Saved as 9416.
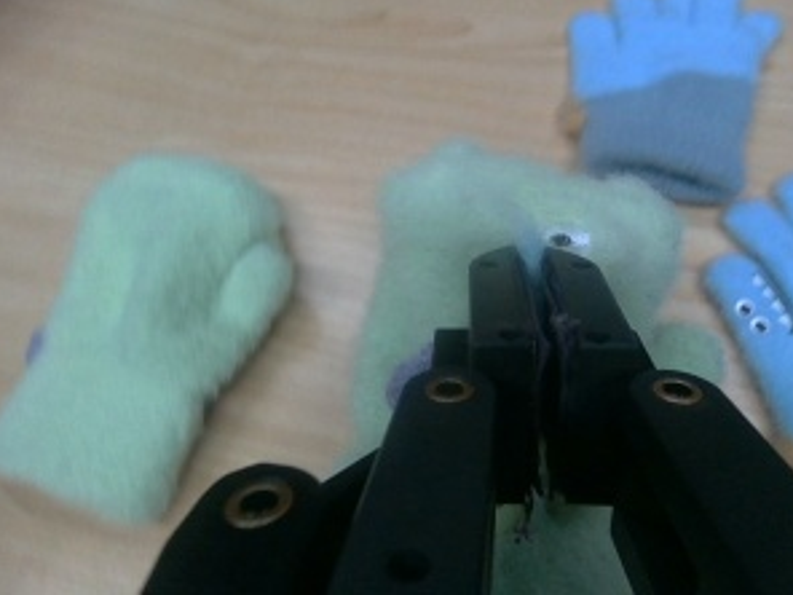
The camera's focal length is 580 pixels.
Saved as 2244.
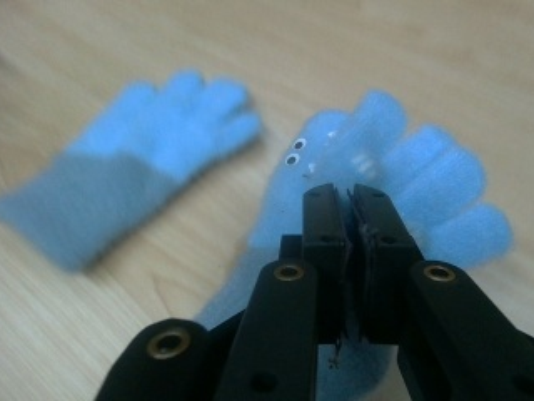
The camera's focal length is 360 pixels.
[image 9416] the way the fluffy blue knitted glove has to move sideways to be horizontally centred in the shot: left.
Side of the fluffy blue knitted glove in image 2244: left.
